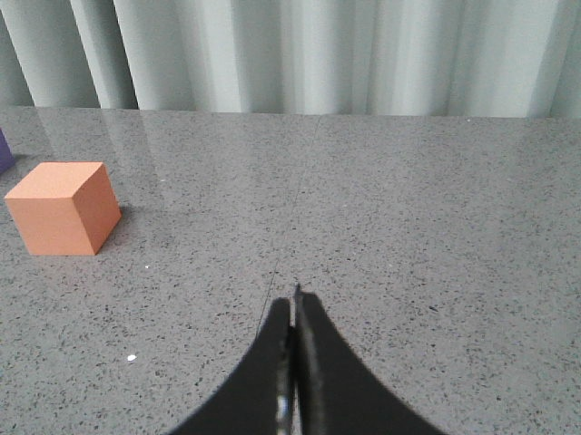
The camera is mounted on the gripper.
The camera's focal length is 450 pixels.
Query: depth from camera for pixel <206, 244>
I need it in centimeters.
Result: 40.2 centimeters
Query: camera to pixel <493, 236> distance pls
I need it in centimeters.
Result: 39.5 centimeters
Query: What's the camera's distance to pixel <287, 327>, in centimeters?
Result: 9.5 centimeters
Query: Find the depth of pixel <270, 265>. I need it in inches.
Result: 14.7 inches
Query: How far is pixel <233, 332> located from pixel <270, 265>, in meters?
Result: 0.072 meters
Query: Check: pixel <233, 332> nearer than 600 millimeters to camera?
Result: Yes
